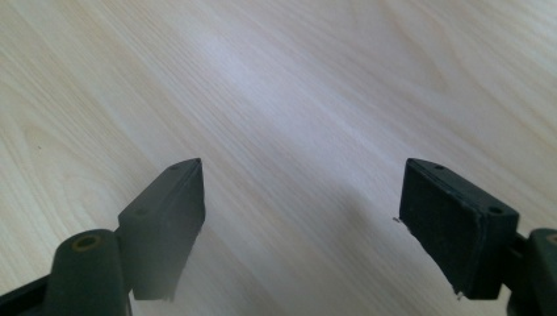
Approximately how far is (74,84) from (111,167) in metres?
0.054

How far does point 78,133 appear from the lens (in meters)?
0.152

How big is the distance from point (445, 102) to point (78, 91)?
0.642ft

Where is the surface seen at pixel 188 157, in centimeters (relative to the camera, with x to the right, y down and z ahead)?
(-4.6, 0.0, 14.6)

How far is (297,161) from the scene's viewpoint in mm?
142

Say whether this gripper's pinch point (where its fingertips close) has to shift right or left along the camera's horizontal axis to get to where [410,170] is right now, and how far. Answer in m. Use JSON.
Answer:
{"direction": "right", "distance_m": 0.034}

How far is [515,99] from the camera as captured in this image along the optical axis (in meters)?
0.142

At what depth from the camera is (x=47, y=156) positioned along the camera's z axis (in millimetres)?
150

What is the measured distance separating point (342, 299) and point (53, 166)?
16.0 cm

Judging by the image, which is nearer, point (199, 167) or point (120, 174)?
point (199, 167)

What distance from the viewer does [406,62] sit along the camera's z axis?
5.84 inches

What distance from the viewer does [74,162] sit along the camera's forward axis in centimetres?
14.9

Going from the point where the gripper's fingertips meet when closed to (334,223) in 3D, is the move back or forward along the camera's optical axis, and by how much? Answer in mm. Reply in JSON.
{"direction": "forward", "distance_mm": 23}

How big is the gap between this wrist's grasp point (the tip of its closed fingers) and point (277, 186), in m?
0.030

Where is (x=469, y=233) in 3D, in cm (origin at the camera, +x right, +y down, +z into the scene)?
(4.6, 1.8, 6.9)

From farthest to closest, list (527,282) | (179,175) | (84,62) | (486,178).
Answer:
(84,62) → (486,178) → (179,175) → (527,282)

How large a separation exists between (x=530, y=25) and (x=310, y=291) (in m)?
0.175

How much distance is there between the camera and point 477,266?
6.8cm

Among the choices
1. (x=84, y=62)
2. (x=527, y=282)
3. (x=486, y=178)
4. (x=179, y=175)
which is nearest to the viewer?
(x=527, y=282)

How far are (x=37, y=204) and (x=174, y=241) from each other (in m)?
0.120

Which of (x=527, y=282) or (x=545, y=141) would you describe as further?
(x=545, y=141)

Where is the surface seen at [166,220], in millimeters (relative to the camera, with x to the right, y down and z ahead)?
(-27, 15, 69)

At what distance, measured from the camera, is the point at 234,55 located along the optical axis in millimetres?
155

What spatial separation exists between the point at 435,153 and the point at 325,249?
7.1cm

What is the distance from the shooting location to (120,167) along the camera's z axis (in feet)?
0.481

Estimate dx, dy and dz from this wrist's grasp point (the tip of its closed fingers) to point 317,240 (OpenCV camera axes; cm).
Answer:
(1.0, 3.2, 2.2)

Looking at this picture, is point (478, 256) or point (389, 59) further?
point (389, 59)
